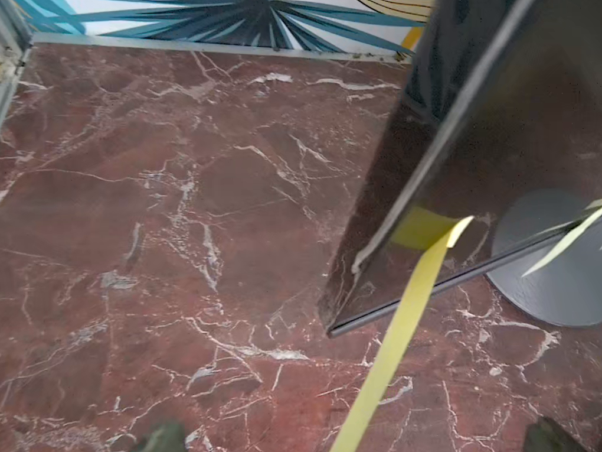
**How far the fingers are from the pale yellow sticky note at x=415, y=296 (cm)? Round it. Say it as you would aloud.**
Three centimetres.

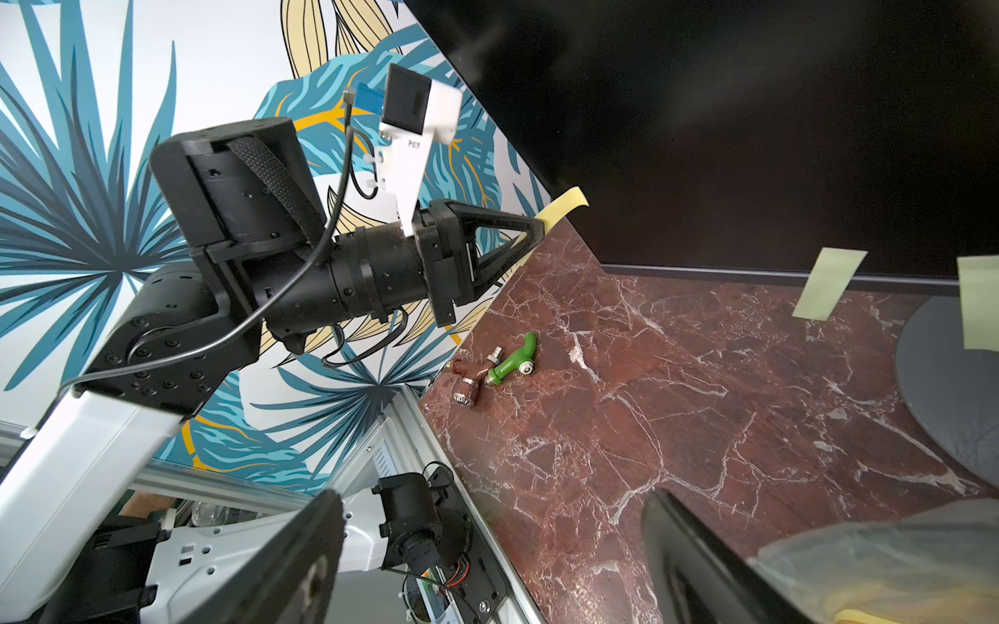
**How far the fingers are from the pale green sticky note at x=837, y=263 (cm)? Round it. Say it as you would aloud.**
Twenty-six centimetres.

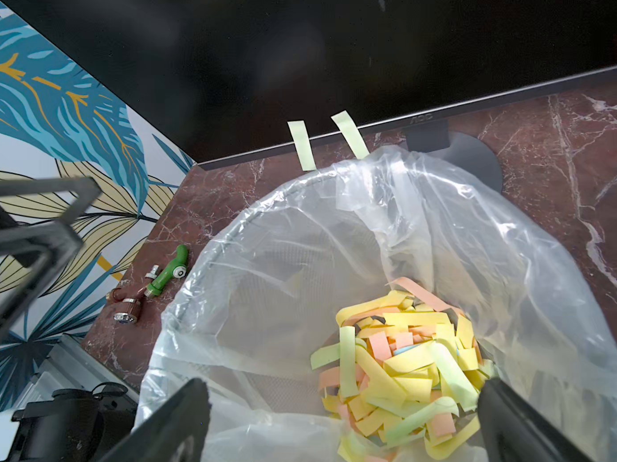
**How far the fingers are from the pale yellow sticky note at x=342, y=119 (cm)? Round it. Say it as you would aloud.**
Twenty-nine centimetres.

